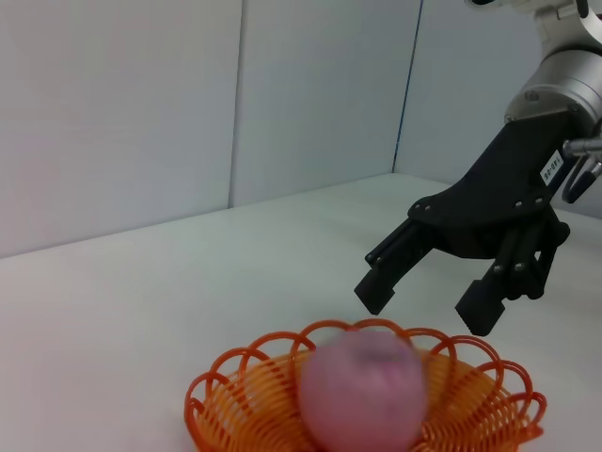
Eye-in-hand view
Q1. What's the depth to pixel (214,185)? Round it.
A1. In camera coordinates, pixel (214,185) has a depth of 62 centimeters.

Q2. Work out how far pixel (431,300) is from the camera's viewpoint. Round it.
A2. The depth at pixel (431,300) is 46 centimeters.

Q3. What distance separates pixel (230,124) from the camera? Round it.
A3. The depth at pixel (230,124) is 61 centimeters.

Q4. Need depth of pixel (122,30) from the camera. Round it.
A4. The range from the camera to pixel (122,30) is 49 centimeters.

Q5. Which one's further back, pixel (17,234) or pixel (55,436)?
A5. Ranking pixel (17,234) and pixel (55,436) by depth, the farther comes out as pixel (17,234).

